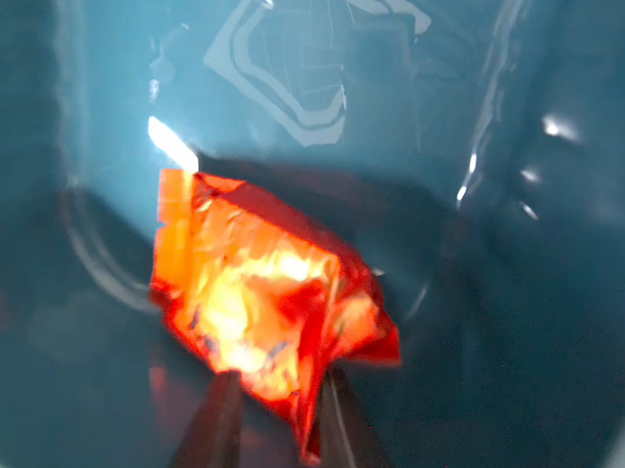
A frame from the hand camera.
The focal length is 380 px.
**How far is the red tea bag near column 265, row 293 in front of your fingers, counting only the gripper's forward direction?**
roughly 13 millimeters

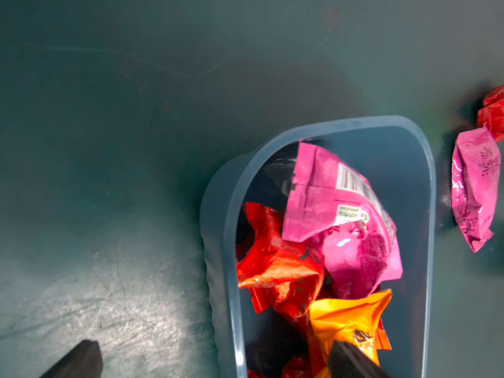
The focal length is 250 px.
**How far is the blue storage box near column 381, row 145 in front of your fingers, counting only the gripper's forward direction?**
roughly 108 millimeters

